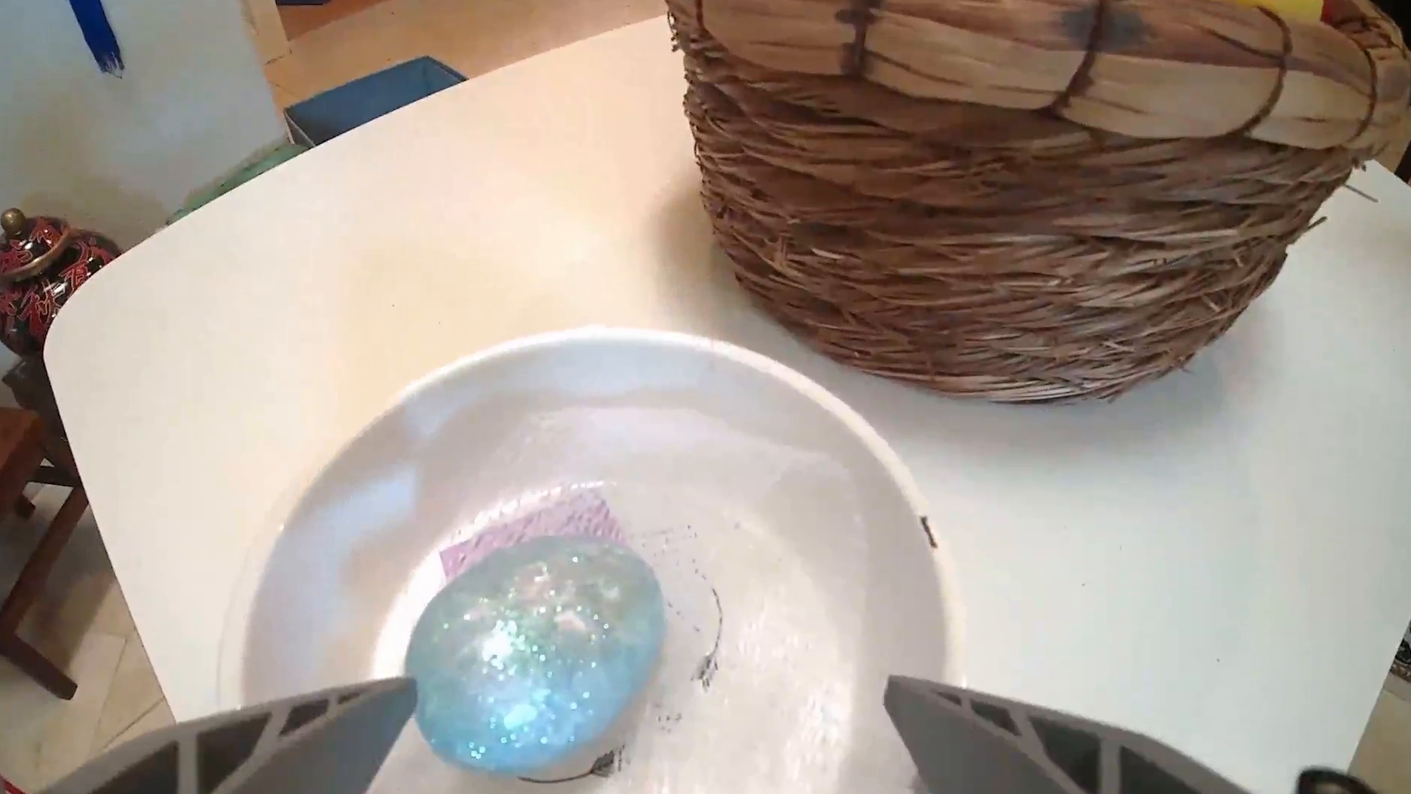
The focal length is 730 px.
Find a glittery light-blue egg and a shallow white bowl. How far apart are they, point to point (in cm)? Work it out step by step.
Glittery light-blue egg: at (536, 664), depth ≈ 12.5 cm
Shallow white bowl: at (792, 564), depth ≈ 17.4 cm
Difference across the image ≈ 5.5 cm
Depth difference = 17.4 − 12.5 = 4.9 cm
Straight-line distance = √(difference across the image² + depth difference²) = √(5.5² + 4.9²) = 7.4 cm
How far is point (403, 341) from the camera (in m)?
0.25
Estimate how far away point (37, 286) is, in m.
0.86
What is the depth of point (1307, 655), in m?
0.17
